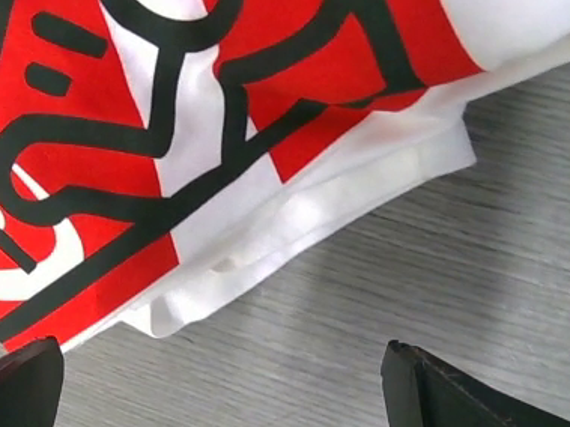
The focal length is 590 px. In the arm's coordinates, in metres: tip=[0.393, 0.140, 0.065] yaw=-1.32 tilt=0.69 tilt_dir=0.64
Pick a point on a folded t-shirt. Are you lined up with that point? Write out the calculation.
Folded t-shirt: pixel (172, 78)
Going straight down, the gripper lands at: (270, 307)
Gap right in the picture ≈ -0.018 m
Gap up in the picture ≈ 0.070 m
Picture right, in the arm's axes = (cos(yaw), sin(yaw)) = (cos(-1.32), sin(-1.32)) = (0.248, -0.969)
Picture up, in the arm's axes = (-sin(yaw), cos(yaw)) = (0.969, 0.248)
Move = gap right × picture right + gap up × picture up = -0.018 × (0.248, -0.969) + 0.070 × (0.969, 0.248) = (0.063, 0.035) m
Goal = tip + move = (0.393, 0.140) + (0.063, 0.035) = (0.456, 0.175) m
Distance to move = √(0.063² + 0.035²) = 0.072 m
Lined up (within 0.02 m)? 0.072 ≥ 0.02, so no
